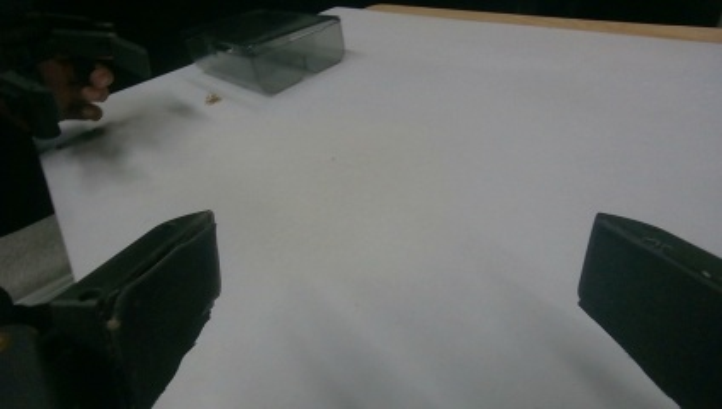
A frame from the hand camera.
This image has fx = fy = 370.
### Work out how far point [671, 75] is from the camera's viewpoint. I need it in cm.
It's roughly 29.4 cm from the lens.

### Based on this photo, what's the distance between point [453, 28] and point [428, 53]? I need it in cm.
About 8.6 cm, straight-line.

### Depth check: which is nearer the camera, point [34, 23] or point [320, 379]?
Point [320, 379] is in front.

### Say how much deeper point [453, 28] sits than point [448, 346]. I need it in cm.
Roughly 31.6 cm.

